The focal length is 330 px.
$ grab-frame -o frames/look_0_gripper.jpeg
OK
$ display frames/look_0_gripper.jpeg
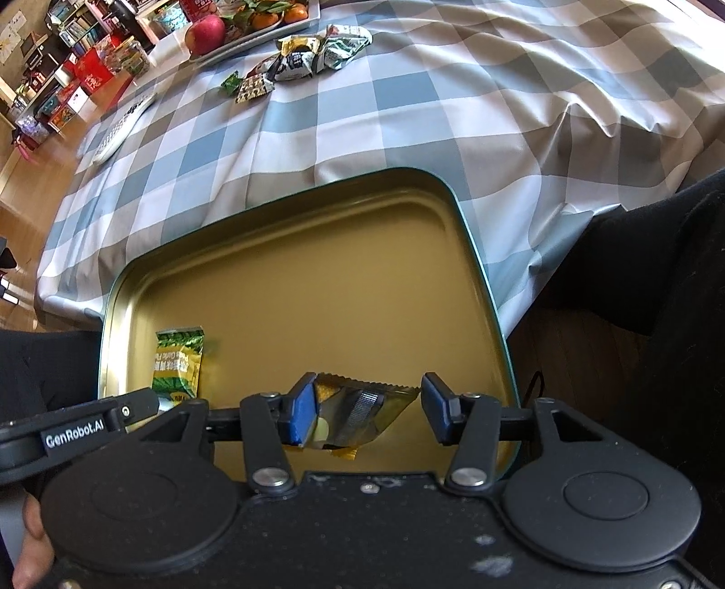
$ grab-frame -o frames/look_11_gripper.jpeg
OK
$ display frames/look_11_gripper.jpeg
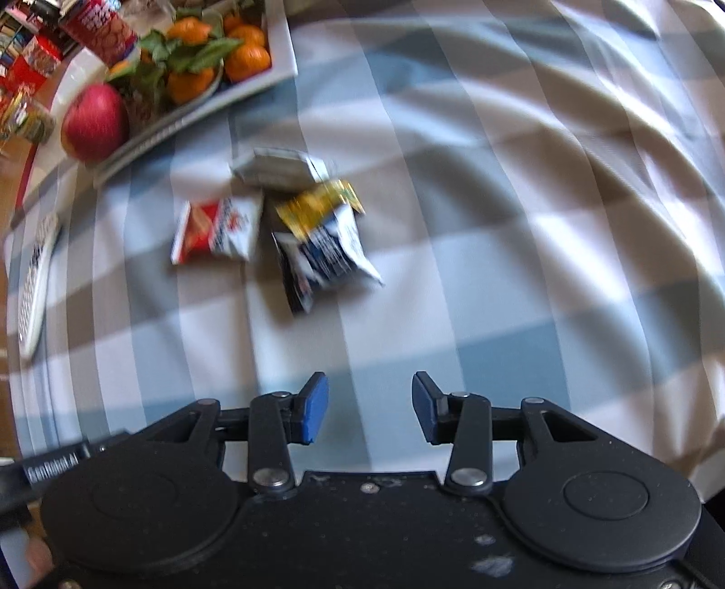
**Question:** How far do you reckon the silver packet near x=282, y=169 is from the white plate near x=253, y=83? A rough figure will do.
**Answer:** about 11 cm

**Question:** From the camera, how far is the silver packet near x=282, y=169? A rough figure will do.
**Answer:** about 20 cm

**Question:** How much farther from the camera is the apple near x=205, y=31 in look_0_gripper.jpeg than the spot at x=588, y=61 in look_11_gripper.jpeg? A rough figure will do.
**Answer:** 19 cm

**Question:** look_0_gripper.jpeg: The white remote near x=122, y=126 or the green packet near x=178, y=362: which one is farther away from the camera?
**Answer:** the white remote

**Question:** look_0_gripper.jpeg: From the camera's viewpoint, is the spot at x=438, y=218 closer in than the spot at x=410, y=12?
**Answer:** yes

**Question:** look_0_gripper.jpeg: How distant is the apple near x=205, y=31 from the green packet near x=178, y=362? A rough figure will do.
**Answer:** about 53 cm

